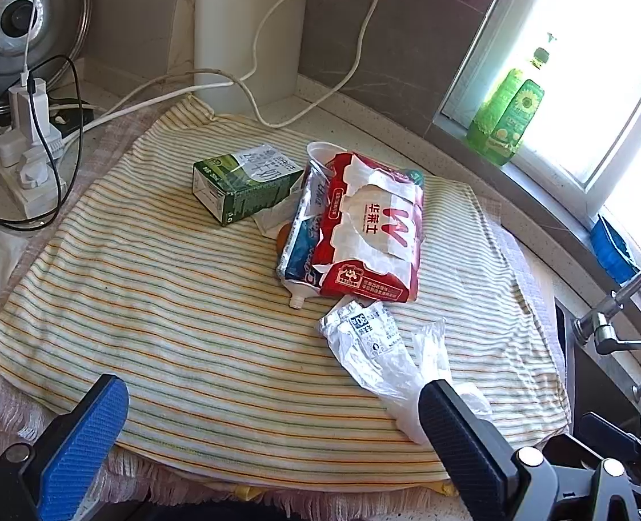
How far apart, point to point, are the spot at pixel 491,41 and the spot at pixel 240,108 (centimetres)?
About 52.2 cm.

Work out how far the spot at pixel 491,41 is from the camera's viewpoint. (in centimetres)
About 55.1 cm.

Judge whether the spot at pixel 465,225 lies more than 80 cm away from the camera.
Nope.

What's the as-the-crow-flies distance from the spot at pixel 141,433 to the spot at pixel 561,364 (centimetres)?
About 50.0 cm.

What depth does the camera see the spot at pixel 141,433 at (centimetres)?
About 19.6 cm.

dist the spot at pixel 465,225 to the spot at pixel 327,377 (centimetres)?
About 35.7 cm.

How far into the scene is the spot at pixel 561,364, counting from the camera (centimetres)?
About 39.1 cm.

